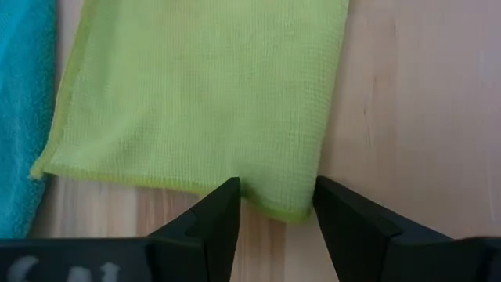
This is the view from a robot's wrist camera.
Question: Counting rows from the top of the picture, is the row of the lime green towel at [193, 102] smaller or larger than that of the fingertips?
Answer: The row number is smaller for the lime green towel at [193, 102].

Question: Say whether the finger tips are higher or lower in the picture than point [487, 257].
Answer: The finger tips are higher in the picture.

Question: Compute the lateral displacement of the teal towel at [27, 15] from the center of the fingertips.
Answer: 14.8 cm to the left or so.

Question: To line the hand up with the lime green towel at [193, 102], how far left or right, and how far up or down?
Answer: Needs 3.9 cm to the left and 3.2 cm up to point at the lime green towel at [193, 102].

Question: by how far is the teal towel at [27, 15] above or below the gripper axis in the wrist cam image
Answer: Should be 7.7 cm up.

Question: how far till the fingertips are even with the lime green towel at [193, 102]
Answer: It's 2.5 cm.

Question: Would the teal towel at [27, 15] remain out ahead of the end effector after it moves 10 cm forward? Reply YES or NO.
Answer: NO.

